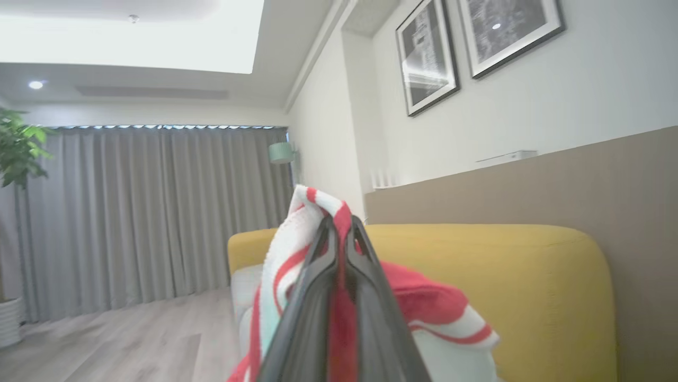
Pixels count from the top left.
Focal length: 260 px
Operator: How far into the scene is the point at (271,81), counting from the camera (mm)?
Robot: I'd estimate 2990 millimetres.
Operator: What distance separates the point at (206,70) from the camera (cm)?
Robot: Roughly 263.6 centimetres from the viewpoint.
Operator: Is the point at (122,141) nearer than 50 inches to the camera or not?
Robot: no
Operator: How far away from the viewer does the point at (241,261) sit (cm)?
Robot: About 256.3 centimetres.
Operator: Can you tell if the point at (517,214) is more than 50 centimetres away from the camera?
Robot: yes
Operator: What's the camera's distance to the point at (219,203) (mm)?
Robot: Approximately 3260 millimetres.
